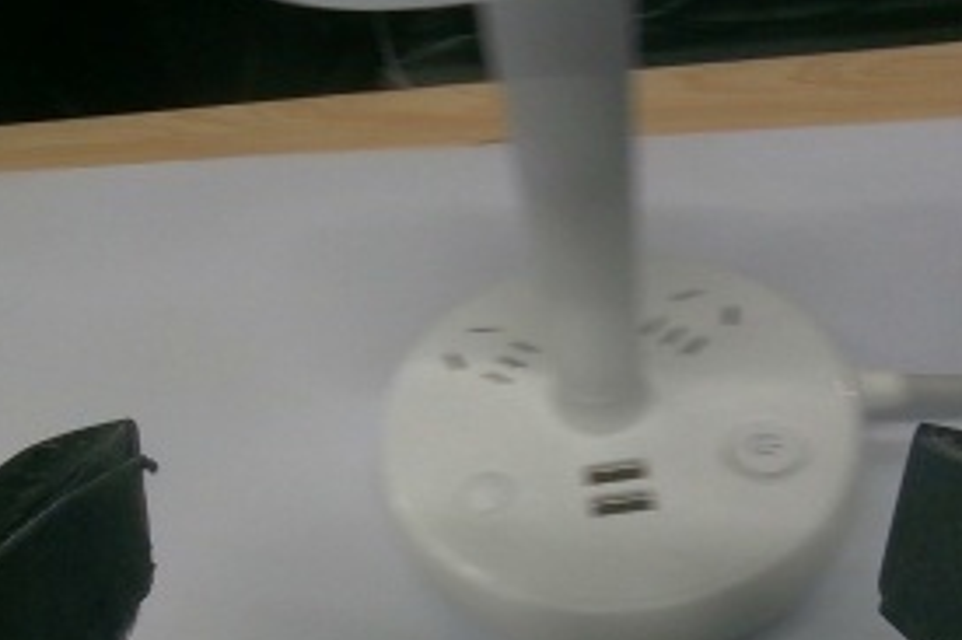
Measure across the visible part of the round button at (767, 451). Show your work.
Physical size ≈ 1.6 cm
Opposite edges: (729, 451), (806, 451)
Apparent size = 806 - 729 = 77 px
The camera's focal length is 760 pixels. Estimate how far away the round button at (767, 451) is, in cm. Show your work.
Distance from the camera = focal length · physical size / apparent size = 760 · 1.6 / 77 = 15.8 cm
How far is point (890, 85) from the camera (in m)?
0.34
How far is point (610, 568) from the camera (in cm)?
16.0
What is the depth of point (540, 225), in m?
0.15
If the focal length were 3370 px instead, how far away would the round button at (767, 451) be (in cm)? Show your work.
Distance from the camera = focal length · physical size / apparent size = 3370 · 1.6 / 77 = 70.0 cm
